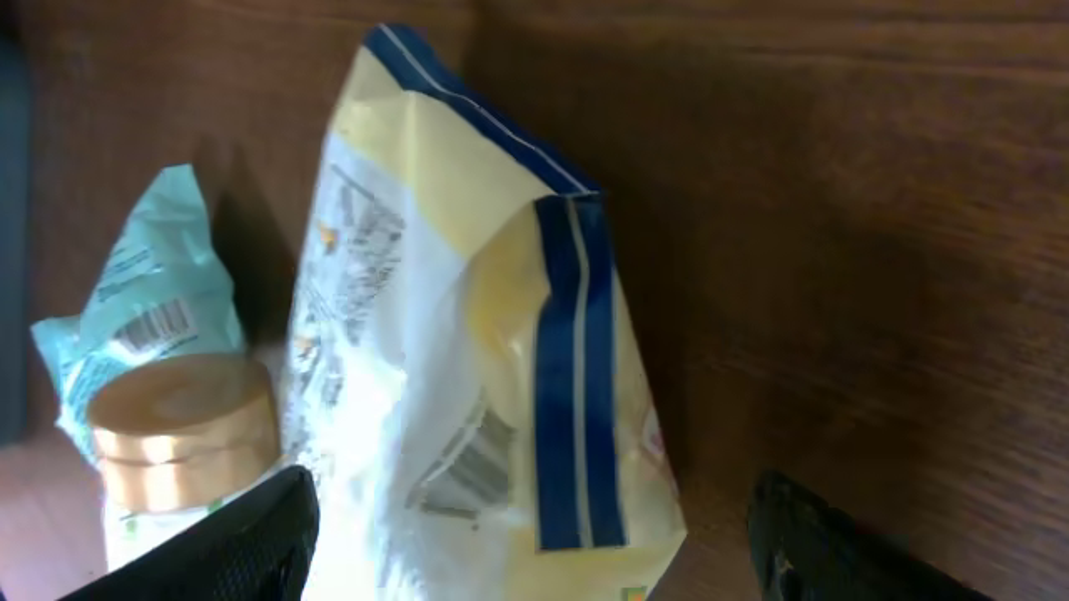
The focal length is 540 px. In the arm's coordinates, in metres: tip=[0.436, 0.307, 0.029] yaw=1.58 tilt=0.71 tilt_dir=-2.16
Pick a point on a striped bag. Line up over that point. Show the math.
Striped bag: pixel (486, 336)
Going straight down, the gripper lands at: (626, 441)
Error right in the image ≈ -0.005 m
Error up in the image ≈ 0.028 m
Image right, in the arm's axes = (cos(yaw), sin(yaw)) = (cos(1.58), sin(1.58)) = (-0.009, 1.000)
Image up, in the arm's axes = (-sin(yaw), cos(yaw)) = (-1.000, -0.009)
Move = error right · image right + error up · image up = -0.005 · (-0.009, 1.000) + 0.028 · (-1.000, -0.009) = (-0.028, -0.005) m
New position = tip + move = (0.436, 0.307) + (-0.028, -0.005) = (0.408, 0.302) m
Distance to move = √((-0.028)² + (-0.005)²) = 0.028 m
Lined up to begin with (within 0.02 m)? 0.028 ≥ 0.02, so no
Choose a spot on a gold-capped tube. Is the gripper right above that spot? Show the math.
Gold-capped tube: pixel (176, 433)
Going straight down, the gripper lands at: (626, 441)
Error right in the image ≈ -0.120 m
Error up in the image ≈ -0.009 m
Image right, in the arm's axes = (cos(yaw), sin(yaw)) = (cos(1.58), sin(1.58)) = (-0.009, 1.000)
Image up, in the arm's axes = (-sin(yaw), cos(yaw)) = (-1.000, -0.009)
Move = error right · image right + error up · image up = -0.120 · (-0.009, 1.000) + (-0.009) · (-1.000, -0.009) = (0.010, -0.120) m
New position = tip + move = (0.436, 0.307) + (0.010, -0.120) = (0.446, 0.187) m
Distance to move = √(0.010² + (-0.120)²) = 0.120 m
Lined up (within 0.02 m)? 0.120 ≥ 0.02, so no
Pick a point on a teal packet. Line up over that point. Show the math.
Teal packet: pixel (142, 309)
Going straight down, the gripper lands at: (626, 441)
Error right in the image ≈ -0.172 m
Error up in the image ≈ 0.025 m
Image right, in the arm's axes = (cos(yaw), sin(yaw)) = (cos(1.58), sin(1.58)) = (-0.009, 1.000)
Image up, in the arm's axes = (-sin(yaw), cos(yaw)) = (-1.000, -0.009)
Move = error right · image right + error up · image up = -0.172 · (-0.009, 1.000) + 0.025 · (-1.000, -0.009) = (-0.023, -0.172) m
New position = tip + move = (0.436, 0.307) + (-0.023, -0.172) = (0.413, 0.135) m
Distance to move = √((-0.023)² + (-0.172)²) = 0.174 m
Lined up to begin with (within 0.02 m)? 0.174 ≥ 0.02, so no
